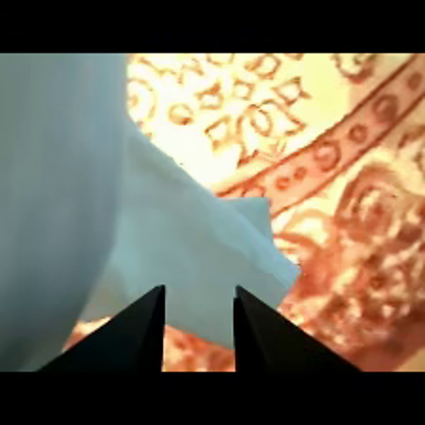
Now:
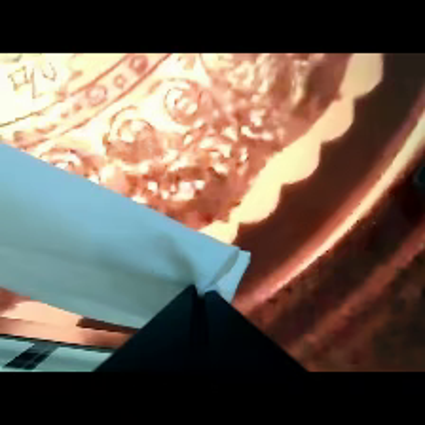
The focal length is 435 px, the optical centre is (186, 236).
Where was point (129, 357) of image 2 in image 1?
on the gripper
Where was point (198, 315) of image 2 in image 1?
on the gripper
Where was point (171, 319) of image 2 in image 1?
on the gripper
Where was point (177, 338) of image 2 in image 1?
on the gripper
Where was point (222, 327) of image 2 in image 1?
on the gripper
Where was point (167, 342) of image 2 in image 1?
on the gripper
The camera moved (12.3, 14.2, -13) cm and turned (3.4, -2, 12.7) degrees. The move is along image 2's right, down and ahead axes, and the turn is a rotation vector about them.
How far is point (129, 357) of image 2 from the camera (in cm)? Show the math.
Match in image 1: it moves with the camera, so can't triangulate
Depth by eye ~ 10.8 cm
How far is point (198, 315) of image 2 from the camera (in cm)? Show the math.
Match in image 1: it moves with the camera, so can't triangulate
Depth by eye ~ 14.9 cm
